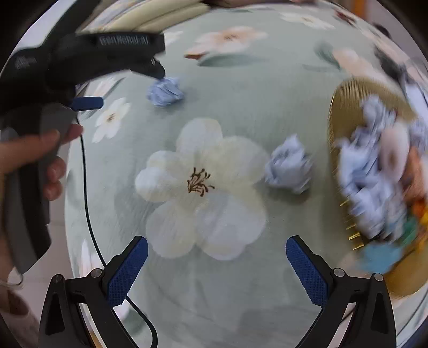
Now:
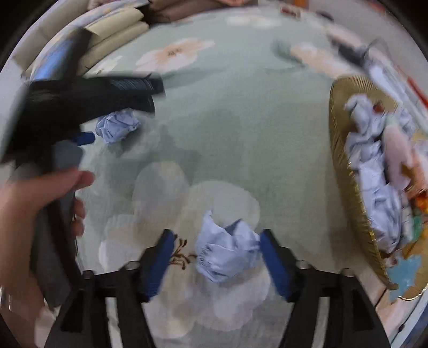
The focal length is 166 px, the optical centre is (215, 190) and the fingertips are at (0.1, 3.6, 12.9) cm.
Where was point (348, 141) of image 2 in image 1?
[353, 132]
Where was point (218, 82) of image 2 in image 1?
[260, 69]
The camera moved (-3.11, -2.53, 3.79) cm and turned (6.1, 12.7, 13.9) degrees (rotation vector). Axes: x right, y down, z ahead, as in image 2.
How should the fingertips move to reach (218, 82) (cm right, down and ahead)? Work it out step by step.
Match in image 1: (260, 69)
Lens distortion: too large to triangulate
Depth by eye ~ 22.0 cm
Right of the camera ~ 0.4 cm
Down from the camera ~ -16.9 cm
Offset = (right, down, depth) - fingertips = (0.4, -16.9, 22.0) - (0.1, 3.6, 12.9) = (0.3, -20.5, 9.1) cm
Is that point where the fingertips would close? no
